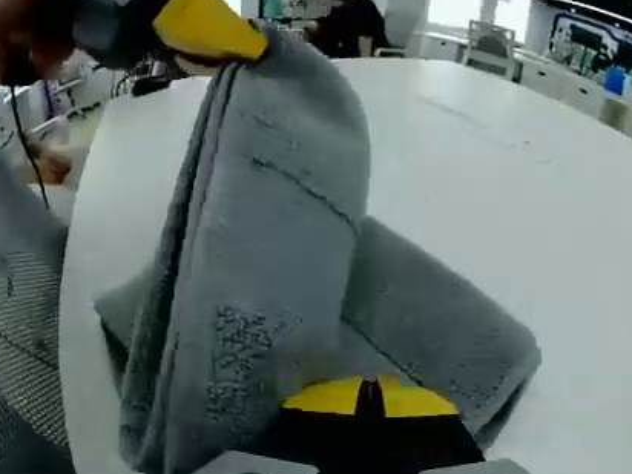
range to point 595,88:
1.587 m
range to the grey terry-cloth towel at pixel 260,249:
0.104 m
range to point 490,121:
0.470 m
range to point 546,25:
4.324 m
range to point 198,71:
0.135 m
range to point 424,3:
3.497 m
